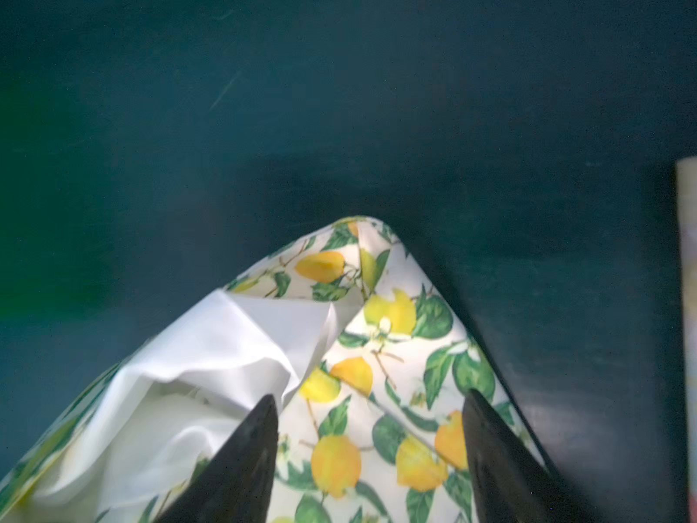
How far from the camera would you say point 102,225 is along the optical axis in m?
0.199

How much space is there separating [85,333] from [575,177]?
1.036ft

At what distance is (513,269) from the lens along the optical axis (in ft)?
0.403

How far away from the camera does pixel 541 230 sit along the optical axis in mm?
116

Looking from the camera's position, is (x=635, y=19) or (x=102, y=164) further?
(x=102, y=164)

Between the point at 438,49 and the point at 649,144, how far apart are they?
85 millimetres

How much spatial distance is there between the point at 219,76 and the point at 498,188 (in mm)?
145

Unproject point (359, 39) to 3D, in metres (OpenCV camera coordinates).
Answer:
(0.005, -0.091, 0.125)

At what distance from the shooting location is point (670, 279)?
10.6 cm

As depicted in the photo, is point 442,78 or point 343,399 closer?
point 442,78

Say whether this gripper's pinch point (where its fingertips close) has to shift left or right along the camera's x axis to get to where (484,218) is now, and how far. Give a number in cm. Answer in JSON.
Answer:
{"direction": "right", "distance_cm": 5.4}

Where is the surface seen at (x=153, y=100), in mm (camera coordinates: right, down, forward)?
(-109, -85, 166)

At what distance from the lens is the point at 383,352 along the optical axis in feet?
0.455

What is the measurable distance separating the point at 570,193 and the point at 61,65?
11.29 inches

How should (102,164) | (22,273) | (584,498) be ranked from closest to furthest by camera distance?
(584,498) → (102,164) → (22,273)

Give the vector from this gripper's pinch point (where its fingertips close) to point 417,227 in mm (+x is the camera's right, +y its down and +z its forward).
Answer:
(27, -63, 36)

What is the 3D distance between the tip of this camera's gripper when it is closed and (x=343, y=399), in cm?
5.3

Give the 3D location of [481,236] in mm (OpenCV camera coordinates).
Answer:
(58, -10, 124)

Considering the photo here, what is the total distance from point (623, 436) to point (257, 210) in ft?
0.638

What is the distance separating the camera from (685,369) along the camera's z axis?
0.110 m

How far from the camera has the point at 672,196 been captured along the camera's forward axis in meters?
0.100

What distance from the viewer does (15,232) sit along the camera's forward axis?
0.756ft

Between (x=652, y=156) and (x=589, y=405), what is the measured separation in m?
0.096

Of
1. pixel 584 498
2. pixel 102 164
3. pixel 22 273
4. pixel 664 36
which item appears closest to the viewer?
pixel 664 36

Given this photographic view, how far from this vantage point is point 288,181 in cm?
14.9

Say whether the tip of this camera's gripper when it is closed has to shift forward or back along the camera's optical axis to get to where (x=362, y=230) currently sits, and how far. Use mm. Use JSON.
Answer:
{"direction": "forward", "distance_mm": 34}
